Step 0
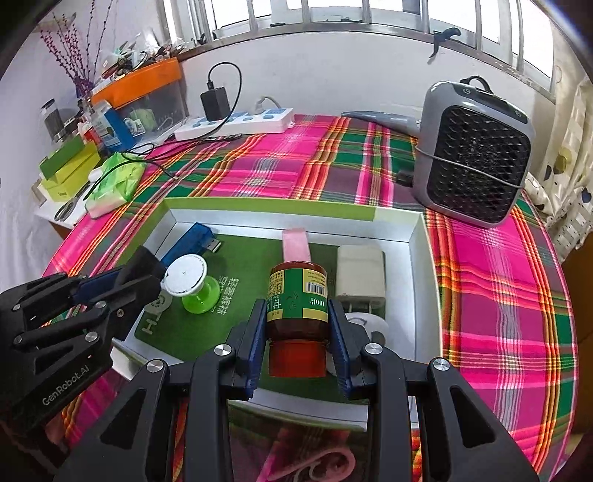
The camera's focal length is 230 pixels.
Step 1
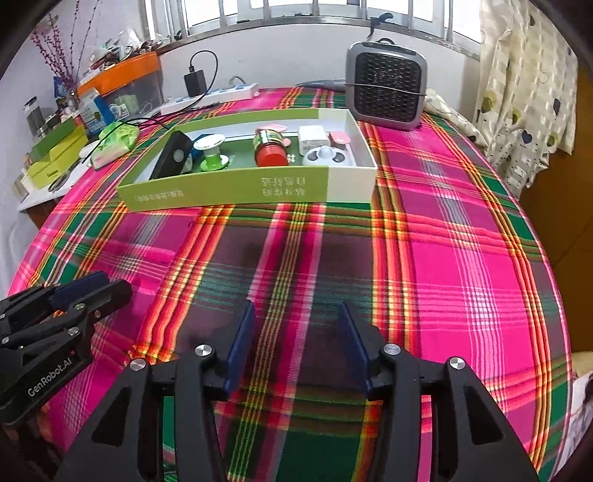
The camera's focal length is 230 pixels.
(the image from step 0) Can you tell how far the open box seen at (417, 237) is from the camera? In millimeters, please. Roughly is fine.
156
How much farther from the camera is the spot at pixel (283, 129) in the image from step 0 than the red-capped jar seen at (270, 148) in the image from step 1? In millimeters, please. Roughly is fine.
166
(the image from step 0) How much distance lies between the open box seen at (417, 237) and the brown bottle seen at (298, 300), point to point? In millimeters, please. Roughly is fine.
112
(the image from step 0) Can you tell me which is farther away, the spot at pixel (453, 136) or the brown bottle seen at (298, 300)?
spot at pixel (453, 136)
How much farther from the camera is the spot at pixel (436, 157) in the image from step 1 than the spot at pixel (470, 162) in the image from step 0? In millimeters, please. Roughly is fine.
96
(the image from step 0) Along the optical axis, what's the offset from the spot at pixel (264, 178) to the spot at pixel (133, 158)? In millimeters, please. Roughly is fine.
47
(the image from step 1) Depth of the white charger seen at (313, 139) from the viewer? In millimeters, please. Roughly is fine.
215
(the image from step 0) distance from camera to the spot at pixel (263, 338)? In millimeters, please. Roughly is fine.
97
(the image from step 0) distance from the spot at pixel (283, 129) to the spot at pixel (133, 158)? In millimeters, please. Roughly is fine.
276
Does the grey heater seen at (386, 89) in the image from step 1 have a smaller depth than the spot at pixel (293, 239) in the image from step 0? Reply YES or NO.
NO.
